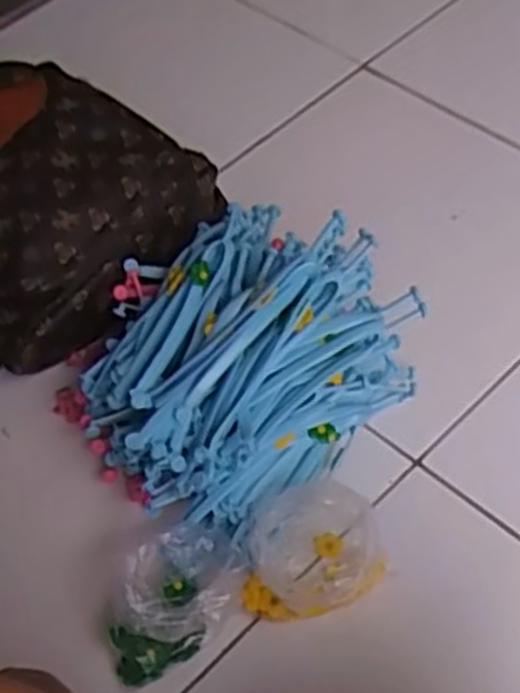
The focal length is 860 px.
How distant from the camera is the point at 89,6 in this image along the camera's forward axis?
1.160 m

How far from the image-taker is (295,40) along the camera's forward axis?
1.086m

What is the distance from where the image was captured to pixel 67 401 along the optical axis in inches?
30.74

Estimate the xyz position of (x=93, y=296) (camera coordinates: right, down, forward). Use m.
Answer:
(-0.145, -0.041, 0.758)

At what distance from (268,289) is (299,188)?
0.360m

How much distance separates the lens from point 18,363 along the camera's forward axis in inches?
29.26

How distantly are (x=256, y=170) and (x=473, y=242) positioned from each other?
25.1cm

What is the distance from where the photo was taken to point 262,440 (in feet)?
2.200

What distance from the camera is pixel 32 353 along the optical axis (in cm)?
74.2

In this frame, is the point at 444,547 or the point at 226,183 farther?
the point at 226,183

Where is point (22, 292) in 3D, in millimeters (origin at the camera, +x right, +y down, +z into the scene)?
(-199, -43, 734)

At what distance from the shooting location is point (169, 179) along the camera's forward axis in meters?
0.776

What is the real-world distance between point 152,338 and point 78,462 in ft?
0.529

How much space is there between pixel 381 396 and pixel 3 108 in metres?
0.416

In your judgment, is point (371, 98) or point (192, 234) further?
point (371, 98)

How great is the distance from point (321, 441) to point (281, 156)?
16.58 inches

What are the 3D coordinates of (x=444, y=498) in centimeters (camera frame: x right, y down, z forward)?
(15.9, 13.2, 73.4)

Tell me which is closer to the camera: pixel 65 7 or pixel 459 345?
pixel 459 345

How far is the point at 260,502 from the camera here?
0.680 m

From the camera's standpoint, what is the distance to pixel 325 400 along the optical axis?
68.1 cm

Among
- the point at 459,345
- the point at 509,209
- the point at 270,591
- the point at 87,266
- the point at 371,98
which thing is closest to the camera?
the point at 270,591

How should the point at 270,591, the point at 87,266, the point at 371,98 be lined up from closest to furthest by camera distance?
the point at 270,591 → the point at 87,266 → the point at 371,98

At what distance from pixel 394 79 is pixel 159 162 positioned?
0.413 meters
